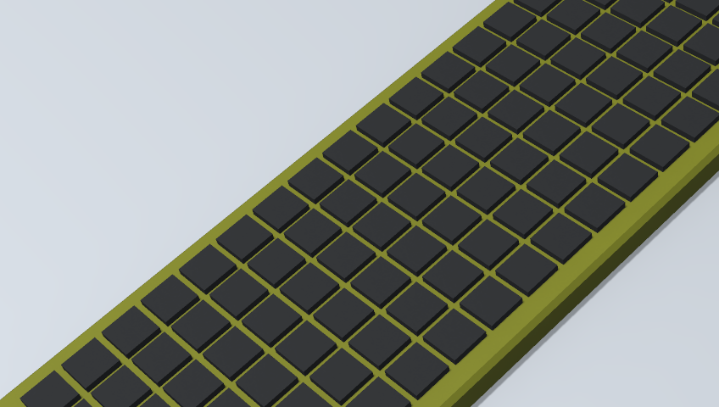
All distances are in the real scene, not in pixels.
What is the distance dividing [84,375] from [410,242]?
0.426ft

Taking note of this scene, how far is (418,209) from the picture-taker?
53.7 centimetres

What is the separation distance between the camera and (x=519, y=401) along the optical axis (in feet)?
1.622

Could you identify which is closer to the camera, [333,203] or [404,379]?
[404,379]

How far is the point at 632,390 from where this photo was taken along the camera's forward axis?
1.606 feet

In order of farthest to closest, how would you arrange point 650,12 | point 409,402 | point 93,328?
point 650,12 > point 93,328 > point 409,402

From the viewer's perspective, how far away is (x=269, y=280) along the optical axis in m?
0.527

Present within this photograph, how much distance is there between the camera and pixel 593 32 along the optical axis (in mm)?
584

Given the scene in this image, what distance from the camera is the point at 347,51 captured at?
2.059 ft

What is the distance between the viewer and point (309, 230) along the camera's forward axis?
0.540m

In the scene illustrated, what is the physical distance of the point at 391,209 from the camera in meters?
0.540

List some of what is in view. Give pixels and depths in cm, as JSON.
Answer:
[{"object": "keyboard", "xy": [426, 223], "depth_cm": 53.2}]

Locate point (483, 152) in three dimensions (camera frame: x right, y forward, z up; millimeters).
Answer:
(49, 551, 20)

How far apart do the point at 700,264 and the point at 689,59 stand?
0.303 feet

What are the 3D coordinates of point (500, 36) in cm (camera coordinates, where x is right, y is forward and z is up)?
(6.0, 59.7, 7.1)

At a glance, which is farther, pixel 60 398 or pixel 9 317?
pixel 9 317

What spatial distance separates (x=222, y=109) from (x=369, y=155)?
0.287 ft

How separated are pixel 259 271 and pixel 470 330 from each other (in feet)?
0.282
